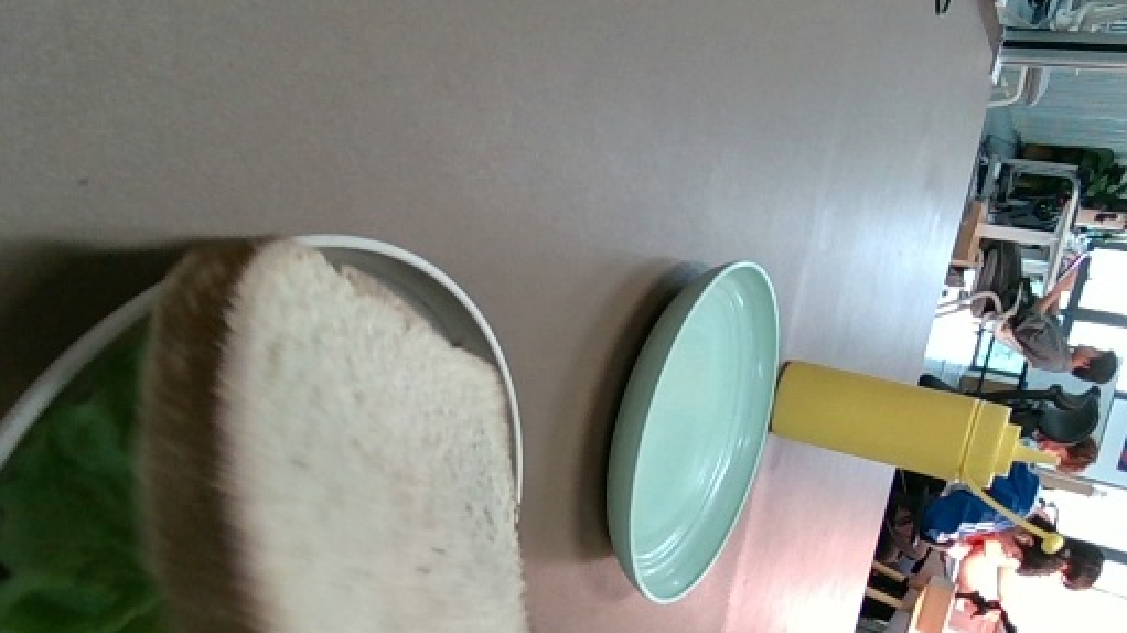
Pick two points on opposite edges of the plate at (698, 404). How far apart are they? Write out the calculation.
Real size ≈ 18.9 cm
Edge pixels: (650, 597), (733, 263)
Size in the image = √((733 - 650)² + (597 - 263)²) = 344 px
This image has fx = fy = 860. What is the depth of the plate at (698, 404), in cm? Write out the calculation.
Distance = focal length × real size / size in the image = 860 × 18.9 / 344 = 47.2 cm
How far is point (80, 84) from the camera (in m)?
0.18
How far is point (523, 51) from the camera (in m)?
0.30
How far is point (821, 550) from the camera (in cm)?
101.2
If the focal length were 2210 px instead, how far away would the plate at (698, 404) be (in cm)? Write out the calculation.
Distance = focal length × real size / size in the image = 2210 × 18.9 / 344 = 121.4 cm
